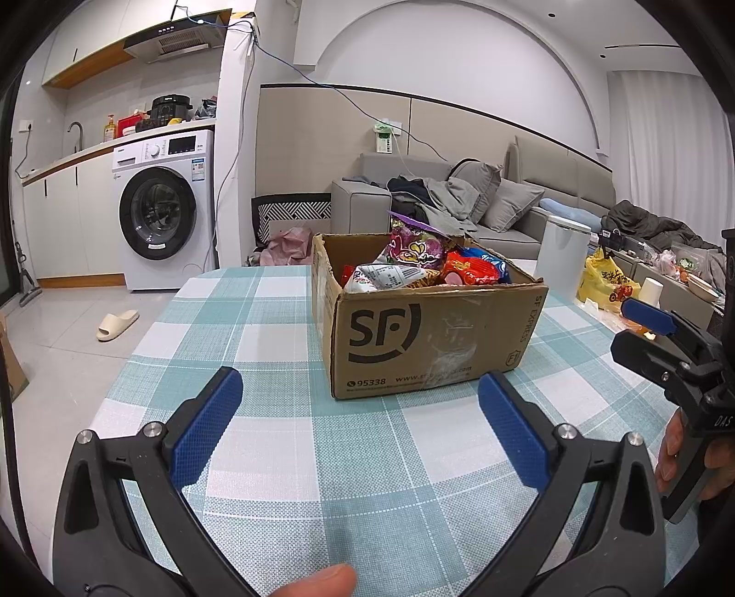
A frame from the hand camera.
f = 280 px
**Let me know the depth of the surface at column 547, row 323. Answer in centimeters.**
36.8 cm

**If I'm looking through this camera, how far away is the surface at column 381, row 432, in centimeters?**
20.1 cm

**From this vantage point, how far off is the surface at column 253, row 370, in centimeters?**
25.7 cm

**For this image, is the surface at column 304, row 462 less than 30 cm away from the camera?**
yes

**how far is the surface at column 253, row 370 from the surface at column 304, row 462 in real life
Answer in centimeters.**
11.6 cm

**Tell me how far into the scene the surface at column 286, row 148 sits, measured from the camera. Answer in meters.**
1.673 m

